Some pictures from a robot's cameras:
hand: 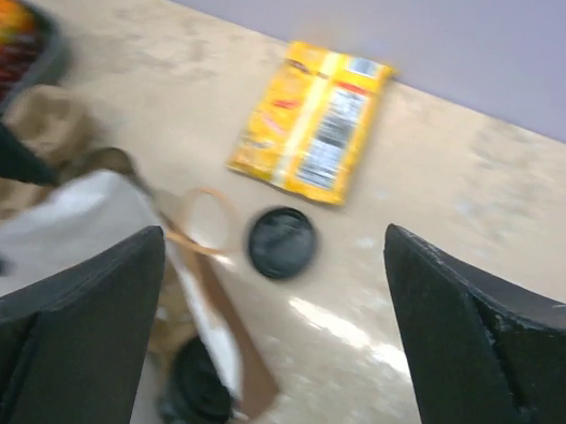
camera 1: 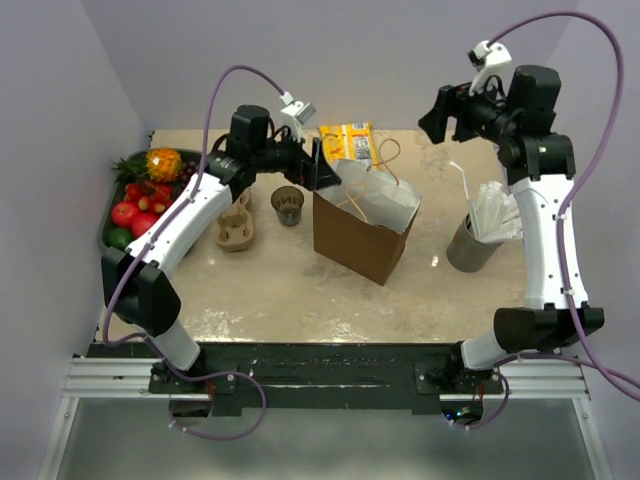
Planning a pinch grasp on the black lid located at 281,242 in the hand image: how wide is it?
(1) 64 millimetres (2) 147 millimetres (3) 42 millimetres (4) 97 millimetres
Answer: 4
